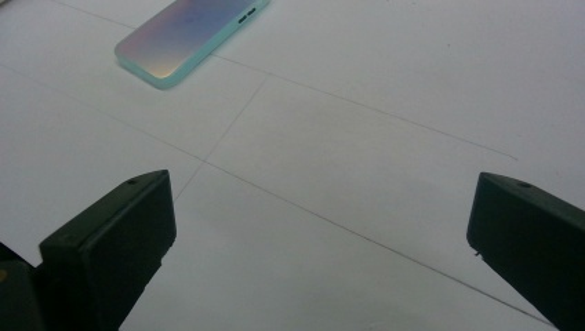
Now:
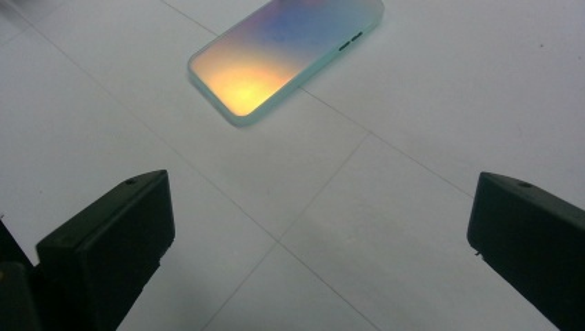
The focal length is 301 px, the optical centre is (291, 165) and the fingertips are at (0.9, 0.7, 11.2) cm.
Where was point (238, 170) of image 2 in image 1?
[166, 119]
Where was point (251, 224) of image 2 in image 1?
[181, 153]
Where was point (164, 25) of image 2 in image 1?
[90, 28]
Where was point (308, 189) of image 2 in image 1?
[225, 120]
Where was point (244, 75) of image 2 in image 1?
[163, 50]
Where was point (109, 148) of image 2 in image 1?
[51, 125]
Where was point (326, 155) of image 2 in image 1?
[237, 95]
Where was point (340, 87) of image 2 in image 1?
[242, 48]
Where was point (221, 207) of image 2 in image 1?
[155, 148]
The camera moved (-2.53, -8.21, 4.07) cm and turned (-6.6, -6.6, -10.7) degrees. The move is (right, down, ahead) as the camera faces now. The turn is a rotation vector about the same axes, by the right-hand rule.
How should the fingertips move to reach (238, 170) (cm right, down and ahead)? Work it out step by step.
Same point in image 1: (166, 119)
Lens distortion: small
With the camera's turn undone = (166, 119) rotated by (6.6, 6.6, 10.7) degrees = (216, 66)
Disparity in y = 66 − 170 = -104 px
Pixels from centre = 66 − 165 = -99 px
Depth = (focal length × move down − pixels from centre × move ahead) ÷ disparity = (301 × (-8.21) − (-99) × 4.07) ÷ (-104) = (-2471.21 − (-402.93)) ÷ (-104) = -2068.28 ÷ (-104) = 19.9 cm
Right of the camera = (x − centre x) × depth ÷ focal length = (238 − 291) × 19.9 ÷ 301 = -3.5 cm
Down from the camera = (y − centre y) × depth ÷ focal length = (170 − 165) × 19.9 ÷ 301 = 0.3 cm
From the fingertips = (right, down, depth) − fingertips = (-3.5, 0.3, 19.9) − (0.9, 0.7, 11.2) = (-4.4, -0.4, 8.7) cm
Between the fingers? no
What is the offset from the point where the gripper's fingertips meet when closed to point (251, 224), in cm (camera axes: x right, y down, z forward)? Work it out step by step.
Same point in image 1: (181, 153)
Lens distortion: small
With the camera's turn undone = (181, 153) rotated by (6.6, 6.6, 10.7) degrees = (225, 102)
Disparity in y = 102 − 224 = -122 px
Pixels from centre = 102 − 165 = -63 px
Depth = (focal length × move down − pixels from centre × move ahead) ÷ disparity = (301 × (-8.21) − (-63) × 4.07) ÷ (-122) = (-2471.21 − (-256.41)) ÷ (-122) = -2214.8 ÷ (-122) = 18.2 cm
Right of the camera = (x − centre x) × depth ÷ focal length = (251 − 291) × 18.2 ÷ 301 = -2.4 cm
Down from the camera = (y − centre y) × depth ÷ focal length = (224 − 165) × 18.2 ÷ 301 = 3.6 cm
From the fingertips = (right, down, depth) − fingertips = (-2.4, 3.6, 18.2) − (0.9, 0.7, 11.2) = (-3.3, 2.9, 7.0) cm
Between the fingers? no
